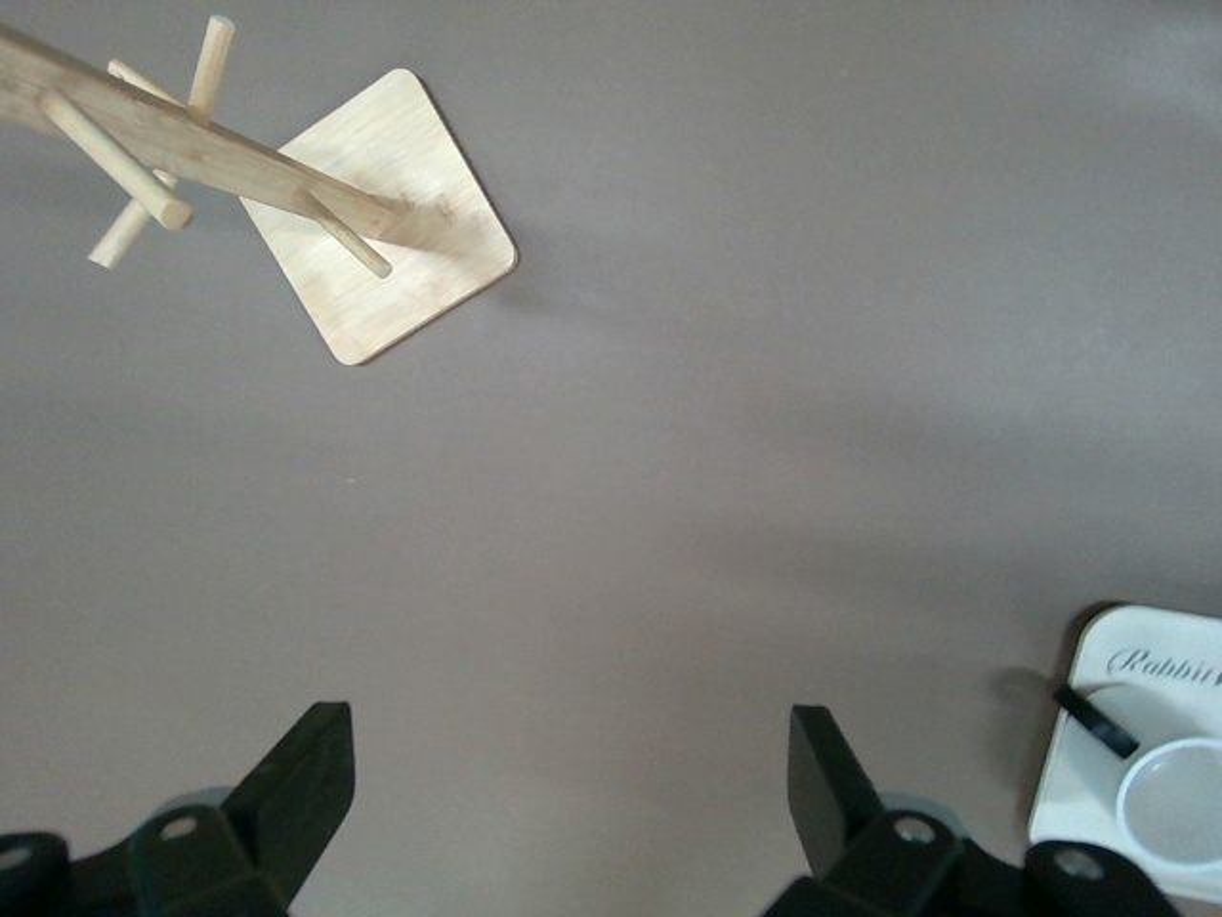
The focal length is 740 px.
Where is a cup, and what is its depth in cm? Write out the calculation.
Pixel: (1169, 816)
Opposite edges: (1138, 686), (1138, 851)
Apparent size = 851 − 686 = 165 px
True size ≈ 11.7 cm
Distance from the camera = focal length × true size / apparent size = 740 × 11.7 / 165 = 52.5 cm
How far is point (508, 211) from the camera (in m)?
0.541
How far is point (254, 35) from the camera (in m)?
0.538
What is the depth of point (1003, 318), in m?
0.522
